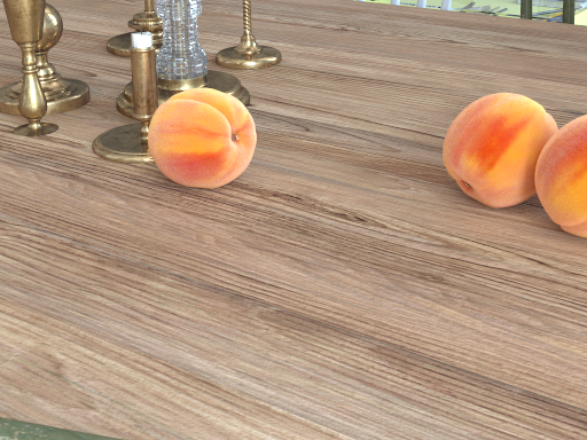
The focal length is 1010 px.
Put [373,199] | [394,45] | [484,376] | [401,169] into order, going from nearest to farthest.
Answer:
[484,376]
[373,199]
[401,169]
[394,45]

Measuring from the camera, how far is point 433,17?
138 cm

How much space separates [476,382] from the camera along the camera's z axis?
570 millimetres

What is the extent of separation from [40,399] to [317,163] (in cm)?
39

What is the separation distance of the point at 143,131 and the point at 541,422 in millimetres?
500

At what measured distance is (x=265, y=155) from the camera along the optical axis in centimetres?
90

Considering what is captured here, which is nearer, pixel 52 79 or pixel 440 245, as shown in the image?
pixel 440 245

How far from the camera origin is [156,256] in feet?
2.35

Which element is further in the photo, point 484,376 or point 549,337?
point 549,337

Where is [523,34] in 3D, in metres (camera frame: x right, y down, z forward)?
(0.29, -0.23, 1.28)

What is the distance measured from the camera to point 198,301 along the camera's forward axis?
65 cm

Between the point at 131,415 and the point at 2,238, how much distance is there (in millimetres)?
255

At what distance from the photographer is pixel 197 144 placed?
0.79 meters

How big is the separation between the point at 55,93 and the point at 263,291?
47 centimetres

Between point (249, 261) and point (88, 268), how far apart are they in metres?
0.11

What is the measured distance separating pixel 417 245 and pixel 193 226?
0.17 metres

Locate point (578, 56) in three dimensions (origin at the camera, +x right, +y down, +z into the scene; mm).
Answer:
(335, -191, 1183)

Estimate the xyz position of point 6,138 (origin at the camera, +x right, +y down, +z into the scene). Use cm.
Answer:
(-27, -8, 96)

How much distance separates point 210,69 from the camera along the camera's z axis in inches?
46.3

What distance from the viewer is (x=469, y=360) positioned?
23.2 inches

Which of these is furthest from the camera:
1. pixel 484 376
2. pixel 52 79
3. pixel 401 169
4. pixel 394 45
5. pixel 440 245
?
pixel 394 45

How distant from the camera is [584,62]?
1160mm

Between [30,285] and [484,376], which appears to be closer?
[484,376]
